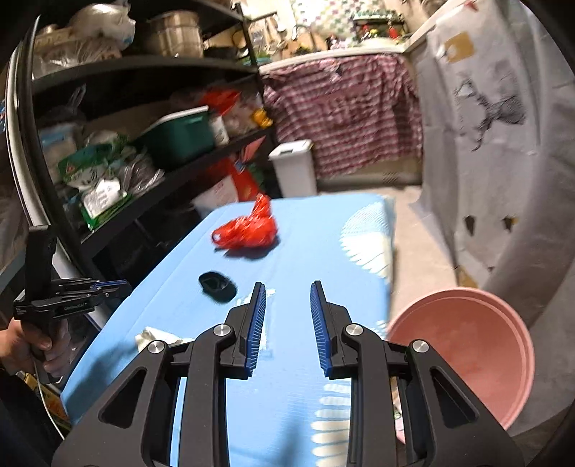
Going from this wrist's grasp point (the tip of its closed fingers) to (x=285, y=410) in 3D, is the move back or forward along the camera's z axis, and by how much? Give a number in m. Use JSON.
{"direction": "forward", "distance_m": 0.038}

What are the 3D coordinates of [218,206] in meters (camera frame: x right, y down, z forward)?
(-0.250, -0.107, 0.774)

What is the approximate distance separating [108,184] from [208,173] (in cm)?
46.0

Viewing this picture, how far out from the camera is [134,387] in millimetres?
47

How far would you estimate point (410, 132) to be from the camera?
0.928 metres

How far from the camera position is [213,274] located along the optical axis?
34.0 cm

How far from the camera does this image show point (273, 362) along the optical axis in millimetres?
219

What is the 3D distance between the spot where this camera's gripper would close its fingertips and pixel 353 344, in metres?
0.061

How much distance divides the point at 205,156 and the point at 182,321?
1.724 feet

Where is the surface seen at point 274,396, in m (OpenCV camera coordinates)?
(-0.013, 0.165, 0.184)

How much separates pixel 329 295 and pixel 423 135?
3.369 ft

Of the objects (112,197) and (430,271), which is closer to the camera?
(112,197)

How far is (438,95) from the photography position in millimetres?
471

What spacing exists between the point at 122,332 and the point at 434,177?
1124 millimetres

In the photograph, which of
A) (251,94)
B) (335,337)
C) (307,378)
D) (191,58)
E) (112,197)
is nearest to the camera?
(335,337)

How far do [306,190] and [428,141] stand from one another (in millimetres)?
666

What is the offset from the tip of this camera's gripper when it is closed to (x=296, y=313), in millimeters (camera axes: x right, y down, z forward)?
(11, 64, 143)

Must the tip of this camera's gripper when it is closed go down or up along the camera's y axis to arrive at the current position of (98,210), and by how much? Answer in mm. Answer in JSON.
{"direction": "up", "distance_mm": 92}

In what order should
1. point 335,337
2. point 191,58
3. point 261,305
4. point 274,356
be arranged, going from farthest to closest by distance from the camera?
point 191,58, point 274,356, point 261,305, point 335,337

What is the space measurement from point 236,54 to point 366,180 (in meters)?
1.045

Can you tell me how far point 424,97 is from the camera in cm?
68.7

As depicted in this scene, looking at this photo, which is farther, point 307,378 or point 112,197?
point 112,197

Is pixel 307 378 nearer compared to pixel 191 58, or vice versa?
pixel 307 378

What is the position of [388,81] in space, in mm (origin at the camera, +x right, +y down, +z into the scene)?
(497, -760, 802)

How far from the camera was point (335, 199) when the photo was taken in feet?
1.692

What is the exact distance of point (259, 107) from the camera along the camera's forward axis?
1.076 meters

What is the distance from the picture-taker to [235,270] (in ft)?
1.235
